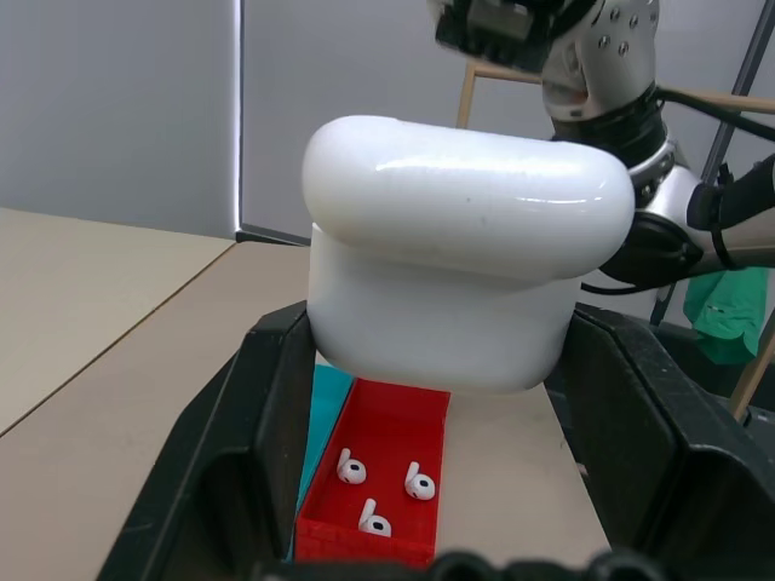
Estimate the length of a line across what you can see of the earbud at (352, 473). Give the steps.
Real span ≈ 2.1 cm
Edges: (339, 458), (361, 482)
Span in pixels = √((361 - 339)² + (482 - 458)²) = 33 px
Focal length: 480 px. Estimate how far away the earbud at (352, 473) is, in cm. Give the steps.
Depth = focal length · real span / span in pixels = 480 · 2.1 / 33 = 30.5 cm
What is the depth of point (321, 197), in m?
0.073
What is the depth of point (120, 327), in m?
0.435
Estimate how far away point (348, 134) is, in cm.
7.3
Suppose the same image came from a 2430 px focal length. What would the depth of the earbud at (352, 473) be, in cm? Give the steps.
Depth = focal length · real span / span in pixels = 2430 · 2.1 / 33 = 154.6 cm
